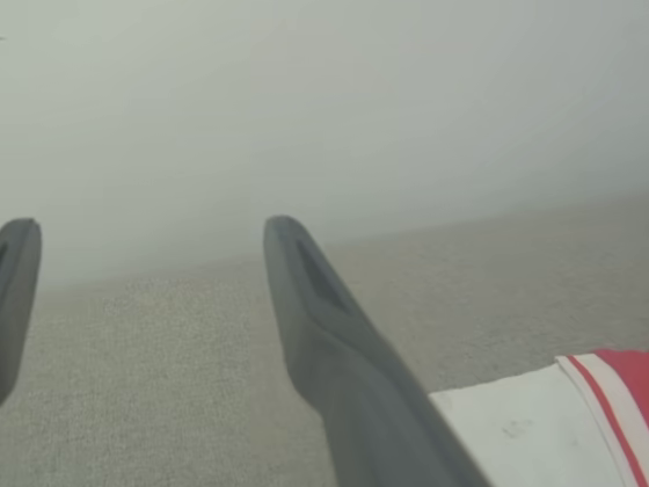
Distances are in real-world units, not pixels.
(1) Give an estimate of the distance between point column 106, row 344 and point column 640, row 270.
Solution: 0.329 meters.
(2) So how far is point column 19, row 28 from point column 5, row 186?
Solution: 0.145 meters.
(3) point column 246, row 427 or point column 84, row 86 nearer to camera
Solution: Point column 246, row 427.
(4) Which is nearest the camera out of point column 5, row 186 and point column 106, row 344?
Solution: Point column 106, row 344.
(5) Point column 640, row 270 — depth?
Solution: 0.403 meters.
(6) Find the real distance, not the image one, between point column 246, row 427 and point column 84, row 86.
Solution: 0.333 meters.
